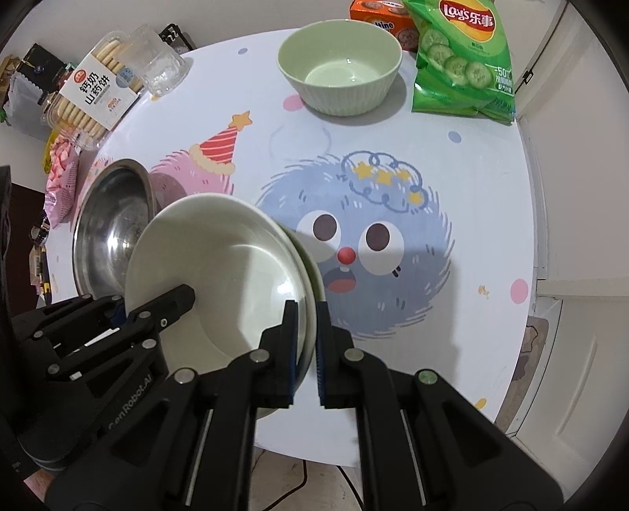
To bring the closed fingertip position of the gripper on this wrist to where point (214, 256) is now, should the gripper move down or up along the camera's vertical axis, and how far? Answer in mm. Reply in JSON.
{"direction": "up", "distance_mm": 30}

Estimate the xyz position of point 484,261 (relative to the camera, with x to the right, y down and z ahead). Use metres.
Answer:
(0.160, 0.013, 0.171)

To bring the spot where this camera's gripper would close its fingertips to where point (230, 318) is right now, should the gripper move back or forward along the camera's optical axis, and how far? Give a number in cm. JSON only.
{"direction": "forward", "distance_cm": 2.3}

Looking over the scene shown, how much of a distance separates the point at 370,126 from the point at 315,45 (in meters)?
0.11

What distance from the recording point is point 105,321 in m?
0.10

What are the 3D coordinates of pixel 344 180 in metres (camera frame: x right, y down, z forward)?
(0.035, -0.058, 0.204)

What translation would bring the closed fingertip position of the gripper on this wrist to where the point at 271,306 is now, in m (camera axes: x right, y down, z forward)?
(-0.022, 0.001, 0.019)

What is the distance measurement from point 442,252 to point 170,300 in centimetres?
20.4

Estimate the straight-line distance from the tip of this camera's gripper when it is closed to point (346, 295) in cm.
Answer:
7.1

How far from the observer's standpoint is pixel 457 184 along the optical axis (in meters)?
0.18

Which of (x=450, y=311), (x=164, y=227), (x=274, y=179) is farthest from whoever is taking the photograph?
(x=274, y=179)

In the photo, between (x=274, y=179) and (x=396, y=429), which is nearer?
(x=396, y=429)

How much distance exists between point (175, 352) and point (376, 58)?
0.31 meters

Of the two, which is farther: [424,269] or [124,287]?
[124,287]

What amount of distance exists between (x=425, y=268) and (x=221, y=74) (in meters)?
0.34

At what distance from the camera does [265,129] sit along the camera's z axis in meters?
0.23

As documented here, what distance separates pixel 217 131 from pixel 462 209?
26.5 cm

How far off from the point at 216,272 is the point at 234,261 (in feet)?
0.05

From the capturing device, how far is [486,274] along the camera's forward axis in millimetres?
169

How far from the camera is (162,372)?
0.275 ft

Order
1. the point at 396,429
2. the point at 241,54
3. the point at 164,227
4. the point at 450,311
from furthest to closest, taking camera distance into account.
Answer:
the point at 241,54, the point at 450,311, the point at 164,227, the point at 396,429

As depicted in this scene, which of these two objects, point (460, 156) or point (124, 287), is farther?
point (124, 287)

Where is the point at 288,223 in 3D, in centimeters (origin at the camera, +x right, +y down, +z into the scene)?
(-1.4, -2.0, 20.9)

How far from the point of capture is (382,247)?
0.19m

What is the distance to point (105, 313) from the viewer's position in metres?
0.10

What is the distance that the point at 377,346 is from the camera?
0.597ft

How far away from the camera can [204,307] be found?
154 millimetres
